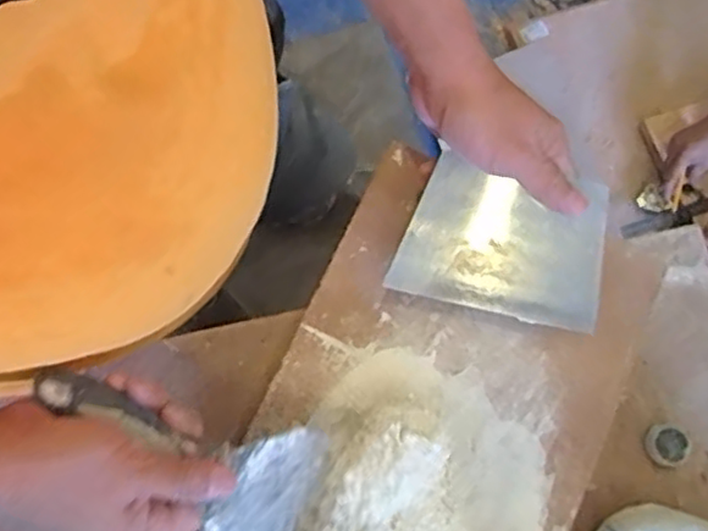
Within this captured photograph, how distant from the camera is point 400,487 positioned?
45.9 centimetres

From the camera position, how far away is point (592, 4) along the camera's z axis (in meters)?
1.558

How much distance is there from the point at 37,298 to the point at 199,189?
0.251 feet

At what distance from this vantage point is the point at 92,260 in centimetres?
26.3

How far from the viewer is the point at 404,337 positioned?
1.718 feet

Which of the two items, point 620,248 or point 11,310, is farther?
point 620,248

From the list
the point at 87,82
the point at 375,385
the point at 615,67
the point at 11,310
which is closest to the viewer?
the point at 87,82

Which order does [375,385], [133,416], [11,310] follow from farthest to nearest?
[375,385] > [133,416] > [11,310]

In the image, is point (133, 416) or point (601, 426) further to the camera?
point (601, 426)

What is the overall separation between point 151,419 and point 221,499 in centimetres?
7.0

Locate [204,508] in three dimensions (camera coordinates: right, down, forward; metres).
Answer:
(-0.094, 0.152, 0.450)

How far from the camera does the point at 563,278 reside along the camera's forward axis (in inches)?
19.42

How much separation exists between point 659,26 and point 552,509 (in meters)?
1.354

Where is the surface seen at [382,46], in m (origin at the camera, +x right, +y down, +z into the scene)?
(0.067, -0.511, 1.665)

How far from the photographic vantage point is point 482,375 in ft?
1.711

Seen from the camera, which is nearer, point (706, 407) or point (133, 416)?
point (133, 416)

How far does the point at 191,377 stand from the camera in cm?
53.2

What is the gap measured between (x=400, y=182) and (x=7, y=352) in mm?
327

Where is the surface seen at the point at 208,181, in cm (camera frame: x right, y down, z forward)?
(-6.2, -3.6, 30.1)

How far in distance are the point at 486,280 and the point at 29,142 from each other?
13.47 inches

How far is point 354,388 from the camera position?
0.514 m

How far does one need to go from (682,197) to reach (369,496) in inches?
46.09

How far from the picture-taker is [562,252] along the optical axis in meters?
0.490
